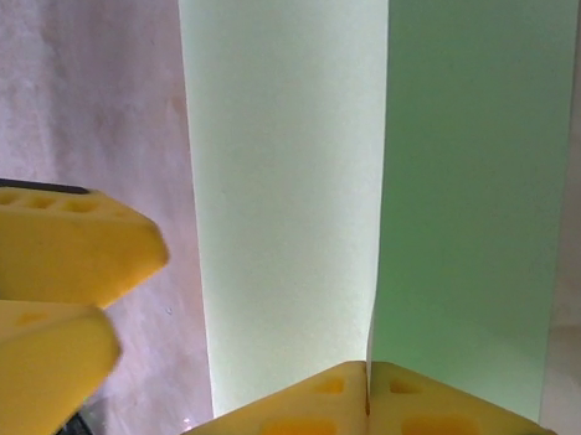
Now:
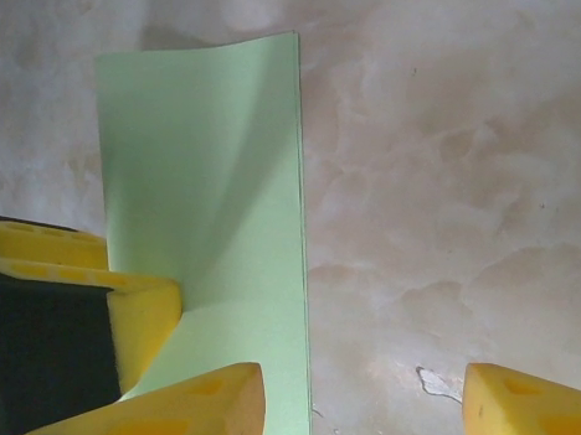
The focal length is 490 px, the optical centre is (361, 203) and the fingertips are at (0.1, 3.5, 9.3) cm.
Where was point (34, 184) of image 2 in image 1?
[134, 124]
